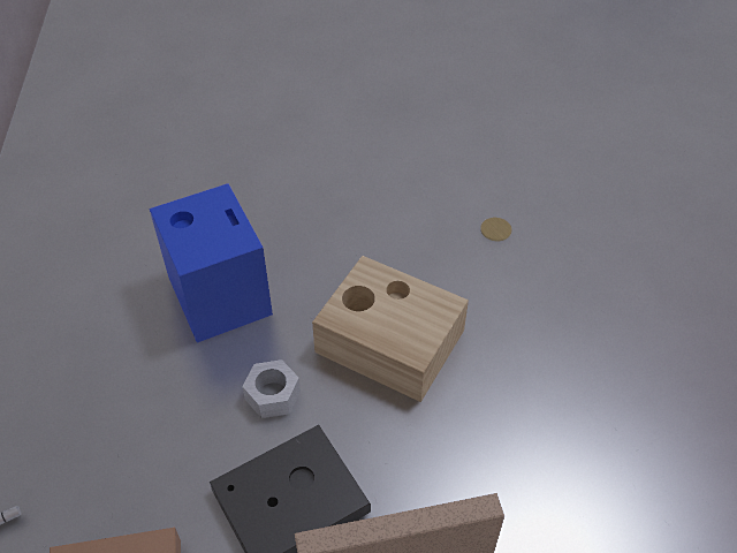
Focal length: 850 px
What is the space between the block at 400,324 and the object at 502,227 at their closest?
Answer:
approximately 8.8 centimetres
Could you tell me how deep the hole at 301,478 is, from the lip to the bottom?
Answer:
approximately 0.4 centimetres
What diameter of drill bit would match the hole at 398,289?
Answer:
approximately 1.6 centimetres
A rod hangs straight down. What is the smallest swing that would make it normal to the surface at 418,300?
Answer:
approximately 0°
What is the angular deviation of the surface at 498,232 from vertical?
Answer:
approximately 90°
